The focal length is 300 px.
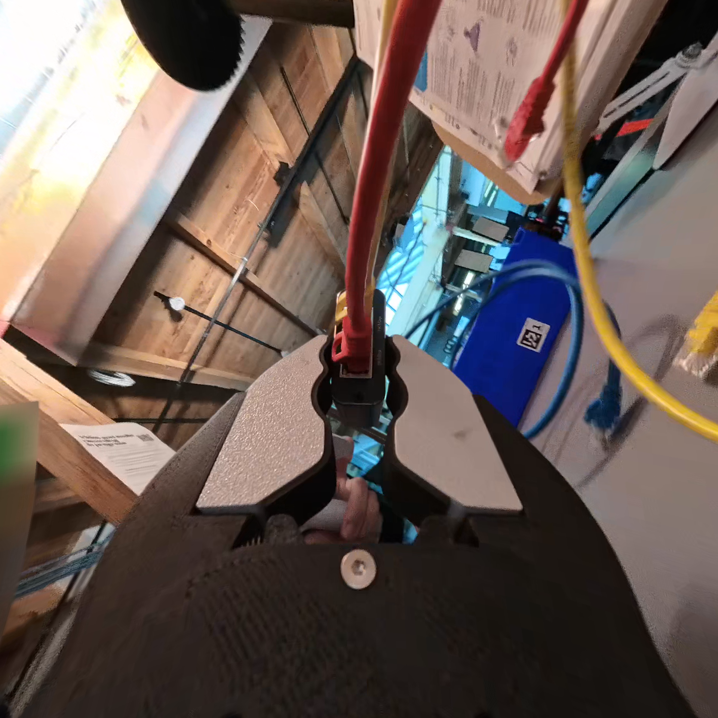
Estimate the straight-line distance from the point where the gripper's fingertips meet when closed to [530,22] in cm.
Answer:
35.9

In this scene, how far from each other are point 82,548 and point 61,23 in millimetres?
4186

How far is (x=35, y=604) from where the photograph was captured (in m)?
2.859

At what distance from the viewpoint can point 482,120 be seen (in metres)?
0.381

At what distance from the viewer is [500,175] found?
1.344 feet

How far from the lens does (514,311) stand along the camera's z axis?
413 millimetres

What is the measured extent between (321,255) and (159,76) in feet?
10.965

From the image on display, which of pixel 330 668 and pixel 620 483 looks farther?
pixel 620 483

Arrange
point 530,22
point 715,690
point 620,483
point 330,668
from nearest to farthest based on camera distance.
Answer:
point 330,668 → point 715,690 → point 620,483 → point 530,22

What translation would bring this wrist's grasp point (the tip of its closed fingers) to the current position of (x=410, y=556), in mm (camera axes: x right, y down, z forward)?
(9, 42, -93)

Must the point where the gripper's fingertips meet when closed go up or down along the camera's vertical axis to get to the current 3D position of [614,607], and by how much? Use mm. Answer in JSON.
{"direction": "down", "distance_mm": 49}

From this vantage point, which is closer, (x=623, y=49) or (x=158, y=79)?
(x=623, y=49)

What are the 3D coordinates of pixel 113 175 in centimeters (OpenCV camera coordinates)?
(-132.4, -98.7, 162.5)

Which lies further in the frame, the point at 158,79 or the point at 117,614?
the point at 158,79

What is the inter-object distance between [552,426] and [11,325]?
233.5 centimetres

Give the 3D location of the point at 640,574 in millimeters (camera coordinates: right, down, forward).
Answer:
(120, 92, 129)

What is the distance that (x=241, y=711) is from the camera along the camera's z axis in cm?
3.7

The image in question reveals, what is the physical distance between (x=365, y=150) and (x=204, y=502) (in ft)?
0.272

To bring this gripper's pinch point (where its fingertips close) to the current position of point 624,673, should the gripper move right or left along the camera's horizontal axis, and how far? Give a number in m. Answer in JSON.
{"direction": "right", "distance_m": 0.035}

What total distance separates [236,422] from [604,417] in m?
0.222

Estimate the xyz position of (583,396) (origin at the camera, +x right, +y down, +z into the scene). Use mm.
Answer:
(188, 31, 252)

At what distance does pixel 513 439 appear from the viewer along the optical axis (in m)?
0.079

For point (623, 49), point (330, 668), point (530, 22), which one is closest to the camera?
point (330, 668)

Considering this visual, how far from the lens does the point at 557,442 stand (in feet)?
0.855

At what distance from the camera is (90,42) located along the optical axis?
4.571 feet

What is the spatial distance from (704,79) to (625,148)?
8.249 ft

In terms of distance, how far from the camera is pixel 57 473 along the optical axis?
1042mm
